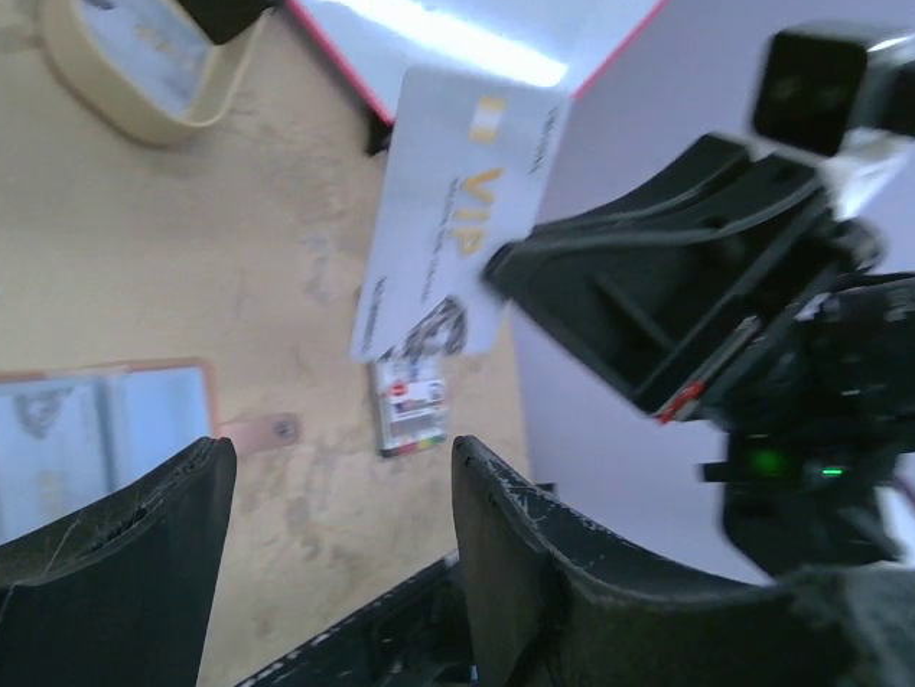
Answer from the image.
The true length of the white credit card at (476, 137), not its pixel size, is 0.083m.
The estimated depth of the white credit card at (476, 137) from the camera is 0.168m.
